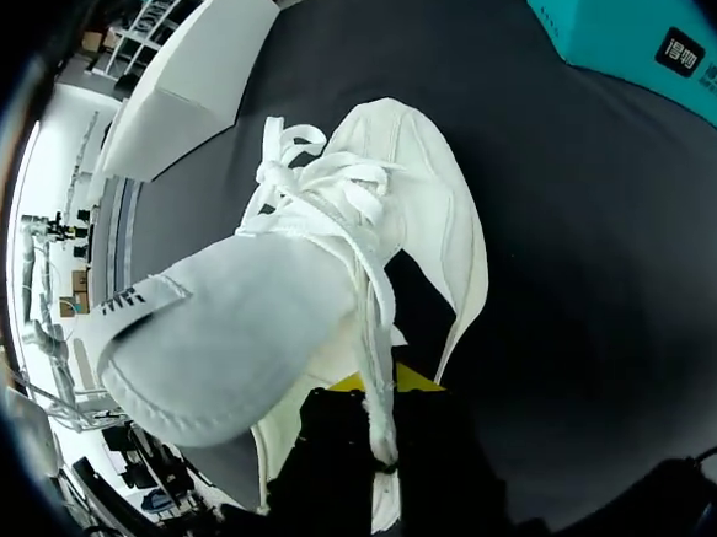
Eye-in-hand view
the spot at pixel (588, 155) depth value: 123 millimeters
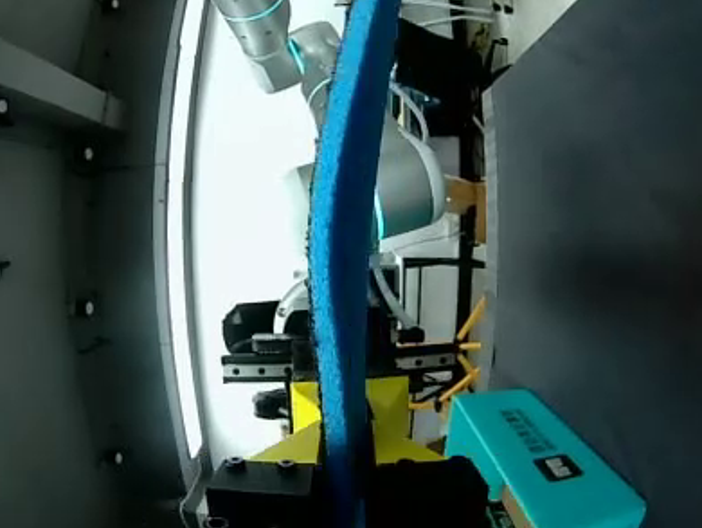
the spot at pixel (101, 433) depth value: 2711 millimeters
